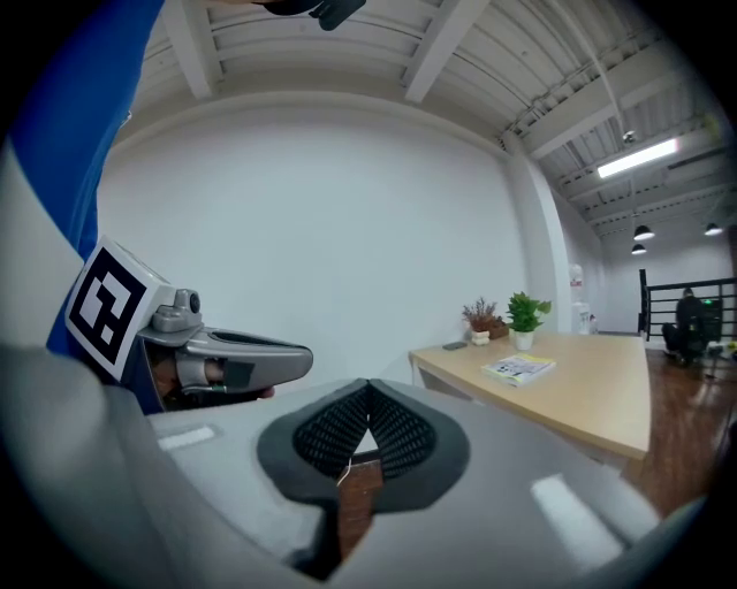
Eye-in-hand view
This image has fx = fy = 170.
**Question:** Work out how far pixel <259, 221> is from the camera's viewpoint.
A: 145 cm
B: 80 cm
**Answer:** B: 80 cm

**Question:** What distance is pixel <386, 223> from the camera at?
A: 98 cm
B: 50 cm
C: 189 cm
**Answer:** A: 98 cm

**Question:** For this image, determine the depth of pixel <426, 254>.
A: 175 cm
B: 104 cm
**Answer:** B: 104 cm

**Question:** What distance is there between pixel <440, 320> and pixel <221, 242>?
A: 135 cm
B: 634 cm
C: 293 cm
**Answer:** A: 135 cm

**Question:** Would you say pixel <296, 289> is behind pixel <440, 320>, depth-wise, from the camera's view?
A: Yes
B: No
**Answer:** B: No

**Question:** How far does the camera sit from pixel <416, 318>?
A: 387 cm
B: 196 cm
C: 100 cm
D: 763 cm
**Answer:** C: 100 cm

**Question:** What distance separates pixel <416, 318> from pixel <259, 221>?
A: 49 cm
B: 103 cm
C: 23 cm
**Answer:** B: 103 cm

